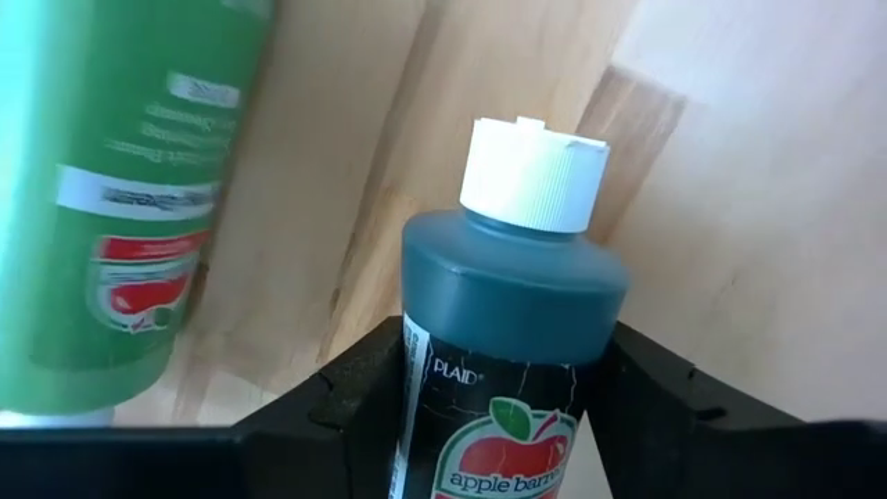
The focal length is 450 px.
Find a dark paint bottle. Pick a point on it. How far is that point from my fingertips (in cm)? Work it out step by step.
Where the fingertips would meet: pixel (489, 333), depth ≈ 11.0 cm
Dark paint bottle: pixel (516, 289), depth ≈ 7.6 cm
Forward = object depth - fingertip depth = 7.6 - 11.0 = -3.4 cm
Right of the fingertips ≈ 0.1 cm
Down from the fingertips ≈ -1.3 cm
Distance = √(forward² + right² + down²) = √((-3.4)² + 0.1² + (-1.3)²) = 3.6 cm
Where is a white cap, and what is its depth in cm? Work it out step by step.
Pixel: (534, 171)
Edge pixels: (467, 161), (598, 187)
Apparent size = √((598 - 467)² + (187 - 161)²) = 134 px
Real size ≈ 2.6 cm
Distance = focal length · real size / apparent size = 450 · 2.6 / 134 = 8.7 cm
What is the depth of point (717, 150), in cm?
11.5
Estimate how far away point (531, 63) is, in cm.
11.8
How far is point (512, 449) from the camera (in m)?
0.083
